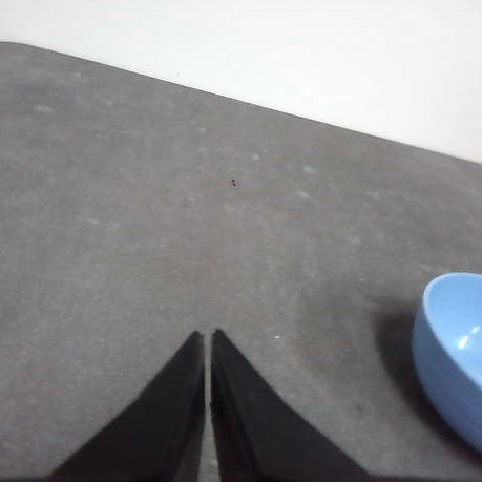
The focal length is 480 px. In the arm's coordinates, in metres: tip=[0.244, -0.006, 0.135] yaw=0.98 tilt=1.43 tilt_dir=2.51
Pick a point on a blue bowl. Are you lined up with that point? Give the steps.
Blue bowl: at (481, 367)
Spot straight below the gripper: below the image
Gap right in the image ≈ 0.208 m
Gap up in the image ≈ 0.137 m
Image right, in the arm's axes = (cos(yaw), sin(yaw)) = (cos(0.98), sin(0.98)) = (0.557, 0.830)
Image up, in the arm's axes = (-sin(yaw), cos(yaw)) = (-0.830, 0.557)
Move = gap right * image right + gap up * image up = 0.208 * (0.557, 0.830) + 0.137 * (-0.830, 0.557) = (0.002, 0.249) m
Goal = tip + move = (0.244, -0.006) + (0.002, 0.249) = (0.246, 0.243) m
Length of the move = sqrt(0.002^2 + 0.249^2) = 0.249 m
Lined up (within 0.02 m)? 0.249 >= 0.02, so no
